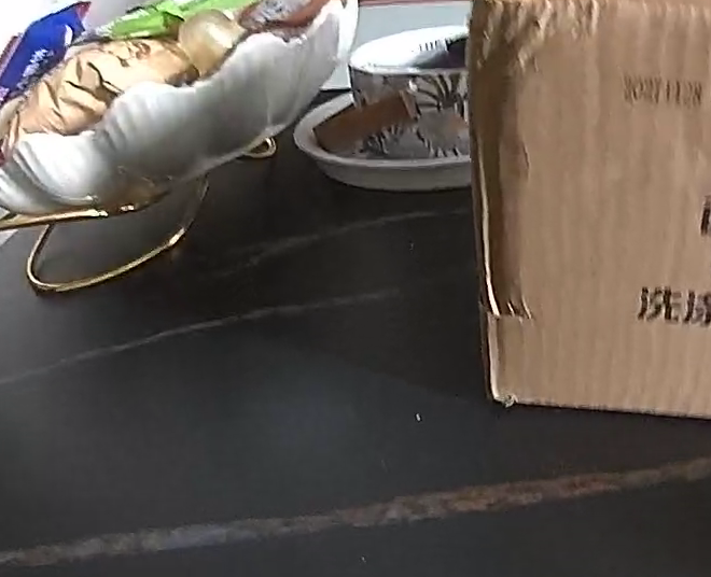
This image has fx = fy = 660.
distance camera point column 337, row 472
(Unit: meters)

~0.240 m

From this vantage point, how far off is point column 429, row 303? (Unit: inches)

~12.5 in

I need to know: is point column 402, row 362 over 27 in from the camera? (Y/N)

N

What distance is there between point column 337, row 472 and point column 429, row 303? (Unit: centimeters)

~10.7 cm

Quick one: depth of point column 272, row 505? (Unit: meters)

~0.233 m

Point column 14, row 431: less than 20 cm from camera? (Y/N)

N

